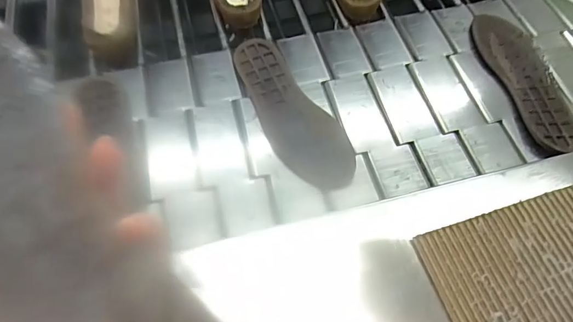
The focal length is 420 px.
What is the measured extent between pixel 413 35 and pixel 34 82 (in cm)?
56.2

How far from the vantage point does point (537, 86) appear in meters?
0.581

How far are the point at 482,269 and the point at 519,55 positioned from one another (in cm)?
35.0

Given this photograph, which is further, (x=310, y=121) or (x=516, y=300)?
(x=310, y=121)

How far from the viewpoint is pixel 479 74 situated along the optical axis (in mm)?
605

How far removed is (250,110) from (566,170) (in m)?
0.385

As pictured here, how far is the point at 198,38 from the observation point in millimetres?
948

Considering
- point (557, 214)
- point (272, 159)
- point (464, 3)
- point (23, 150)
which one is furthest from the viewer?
point (464, 3)

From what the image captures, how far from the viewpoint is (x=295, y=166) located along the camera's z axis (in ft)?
1.744

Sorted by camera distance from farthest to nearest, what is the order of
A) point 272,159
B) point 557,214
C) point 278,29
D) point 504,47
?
point 278,29
point 504,47
point 272,159
point 557,214

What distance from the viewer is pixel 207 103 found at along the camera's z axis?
0.584 meters

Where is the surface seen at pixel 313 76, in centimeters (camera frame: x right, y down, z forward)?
(3.8, -12.0, 60.8)

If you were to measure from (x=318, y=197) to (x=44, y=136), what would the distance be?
1.179 ft

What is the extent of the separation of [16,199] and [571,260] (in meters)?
0.472

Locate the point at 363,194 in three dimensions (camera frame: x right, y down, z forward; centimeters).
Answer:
(9.2, 4.0, 50.9)

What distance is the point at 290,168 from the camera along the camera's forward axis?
53.1 cm

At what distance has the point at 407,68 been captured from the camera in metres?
0.615

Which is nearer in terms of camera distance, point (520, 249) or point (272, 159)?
point (520, 249)

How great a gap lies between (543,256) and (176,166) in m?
0.416

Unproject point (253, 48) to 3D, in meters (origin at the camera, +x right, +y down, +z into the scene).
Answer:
(-0.048, -0.163, 0.616)

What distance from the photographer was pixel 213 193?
0.516 metres

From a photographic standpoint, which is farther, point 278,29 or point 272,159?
point 278,29

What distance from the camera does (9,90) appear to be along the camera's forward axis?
0.191 meters
